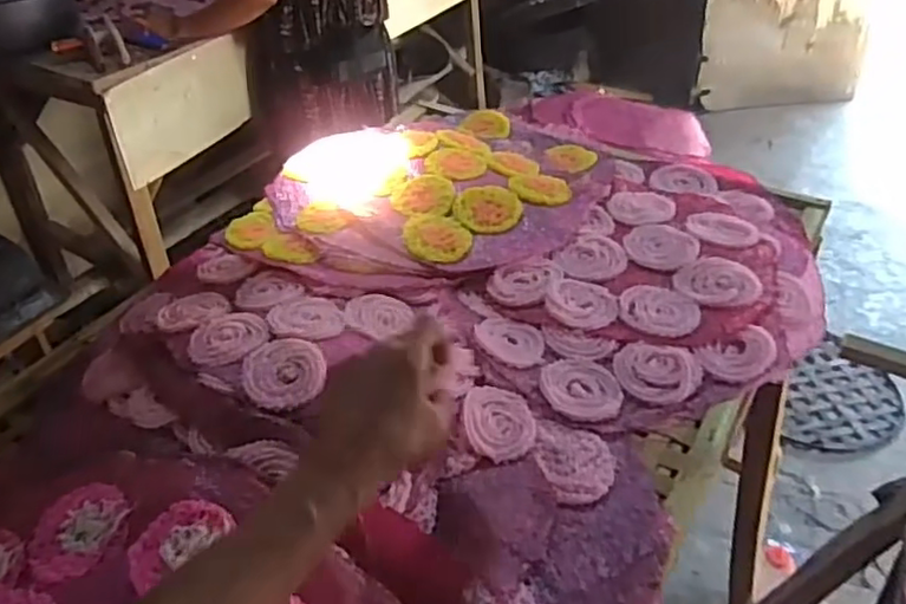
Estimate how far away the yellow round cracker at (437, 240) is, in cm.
85.9
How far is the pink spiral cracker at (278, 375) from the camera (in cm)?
65.2
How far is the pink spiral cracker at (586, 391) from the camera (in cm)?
67.7
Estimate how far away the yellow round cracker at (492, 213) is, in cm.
89.3
